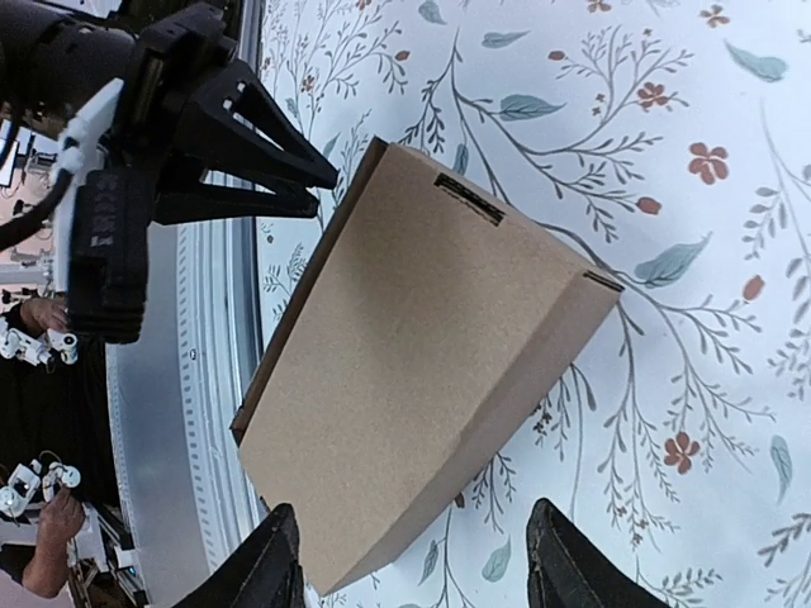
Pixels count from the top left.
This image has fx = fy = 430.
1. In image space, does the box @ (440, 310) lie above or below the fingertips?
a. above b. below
a. above
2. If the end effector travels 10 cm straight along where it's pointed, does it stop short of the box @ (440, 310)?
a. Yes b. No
b. No
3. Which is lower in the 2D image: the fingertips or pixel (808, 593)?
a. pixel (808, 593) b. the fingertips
a. pixel (808, 593)
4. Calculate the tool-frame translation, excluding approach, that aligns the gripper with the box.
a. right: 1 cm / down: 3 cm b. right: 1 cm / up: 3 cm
b. right: 1 cm / up: 3 cm
